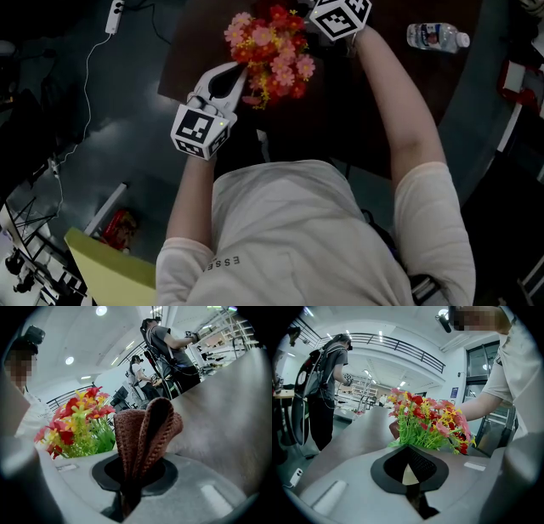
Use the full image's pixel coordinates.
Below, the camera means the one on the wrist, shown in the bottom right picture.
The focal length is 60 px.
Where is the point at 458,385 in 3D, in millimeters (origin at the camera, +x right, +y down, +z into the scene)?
(2056, -1128, 2076)

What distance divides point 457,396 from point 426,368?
1.702 metres

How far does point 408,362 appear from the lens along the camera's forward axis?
7.168 feet

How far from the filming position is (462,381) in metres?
1.934

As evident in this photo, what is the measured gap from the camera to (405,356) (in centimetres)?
203.4

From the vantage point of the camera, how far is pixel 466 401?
6.589ft

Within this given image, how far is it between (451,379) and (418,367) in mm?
1611

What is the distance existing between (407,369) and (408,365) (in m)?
0.217

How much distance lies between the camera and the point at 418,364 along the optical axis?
2.239m

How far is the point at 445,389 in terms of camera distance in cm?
270.0

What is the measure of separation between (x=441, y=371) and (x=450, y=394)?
4.952 feet

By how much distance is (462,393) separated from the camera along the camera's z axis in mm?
2026

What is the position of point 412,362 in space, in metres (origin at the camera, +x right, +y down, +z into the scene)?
(0.187, -2.089, 2.206)

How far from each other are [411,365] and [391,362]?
2.552ft

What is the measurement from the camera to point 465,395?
6.764 feet

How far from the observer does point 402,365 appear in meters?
2.183

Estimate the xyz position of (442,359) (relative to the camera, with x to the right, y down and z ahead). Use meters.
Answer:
(2.018, -3.154, 2.795)
